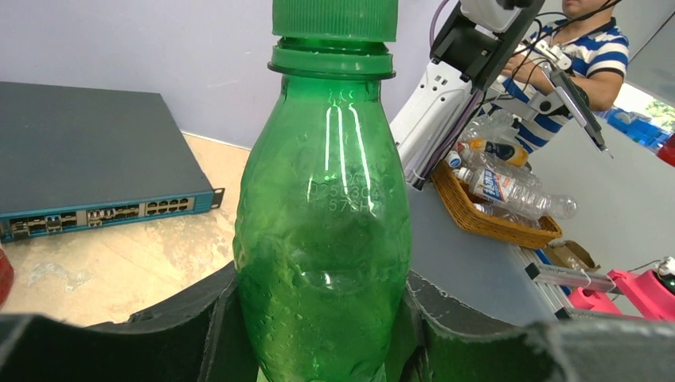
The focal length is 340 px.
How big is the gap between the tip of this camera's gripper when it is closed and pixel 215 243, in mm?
396

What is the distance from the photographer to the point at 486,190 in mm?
787

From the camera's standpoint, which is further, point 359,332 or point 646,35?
point 646,35

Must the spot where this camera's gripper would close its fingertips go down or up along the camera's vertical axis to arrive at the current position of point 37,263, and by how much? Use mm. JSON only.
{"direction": "down", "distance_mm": 55}

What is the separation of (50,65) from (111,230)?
0.394 meters

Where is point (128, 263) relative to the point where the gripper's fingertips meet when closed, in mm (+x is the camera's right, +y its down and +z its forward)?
(-259, 64, 277)

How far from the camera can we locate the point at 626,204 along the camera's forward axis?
2.209 m

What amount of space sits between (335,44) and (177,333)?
0.215 feet

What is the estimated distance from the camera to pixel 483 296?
639 millimetres

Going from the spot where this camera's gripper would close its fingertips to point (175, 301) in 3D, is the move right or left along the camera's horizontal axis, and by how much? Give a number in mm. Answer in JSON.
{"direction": "left", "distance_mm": 34}

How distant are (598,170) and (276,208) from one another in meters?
2.931

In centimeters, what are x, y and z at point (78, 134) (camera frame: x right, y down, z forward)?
(-38.2, -8.4, 49.3)

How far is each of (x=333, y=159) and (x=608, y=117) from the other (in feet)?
10.126

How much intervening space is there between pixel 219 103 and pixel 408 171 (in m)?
0.469

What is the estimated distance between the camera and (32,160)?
0.429 metres

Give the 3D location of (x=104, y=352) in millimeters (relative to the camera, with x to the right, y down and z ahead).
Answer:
(-31, 21, 45)

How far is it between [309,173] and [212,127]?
0.720 metres

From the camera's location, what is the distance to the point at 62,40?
1.947 ft

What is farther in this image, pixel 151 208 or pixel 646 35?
pixel 646 35

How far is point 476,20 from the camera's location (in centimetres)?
41.2

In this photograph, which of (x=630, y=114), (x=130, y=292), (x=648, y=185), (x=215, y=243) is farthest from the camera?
(x=630, y=114)

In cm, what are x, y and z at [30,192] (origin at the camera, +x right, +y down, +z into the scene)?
(-36.2, 0.1, 39.5)

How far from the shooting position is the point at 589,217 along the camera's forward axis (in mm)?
2388

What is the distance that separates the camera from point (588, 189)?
7.943 ft

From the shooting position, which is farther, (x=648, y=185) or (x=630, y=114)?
(x=630, y=114)

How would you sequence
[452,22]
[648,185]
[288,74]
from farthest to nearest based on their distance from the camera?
[648,185] > [452,22] > [288,74]

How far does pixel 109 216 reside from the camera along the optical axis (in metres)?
0.436
